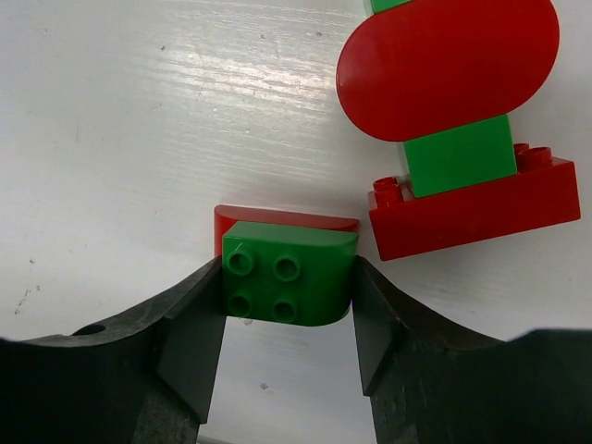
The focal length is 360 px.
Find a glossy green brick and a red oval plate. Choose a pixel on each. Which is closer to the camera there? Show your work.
Glossy green brick: at (287, 273), depth ~ 12.6 cm
Red oval plate: at (428, 67), depth ~ 10.5 cm
Comparison: 10.5 < 12.6
Answer: red oval plate
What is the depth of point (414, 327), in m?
0.076
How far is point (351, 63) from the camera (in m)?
0.109
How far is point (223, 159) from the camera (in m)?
0.156
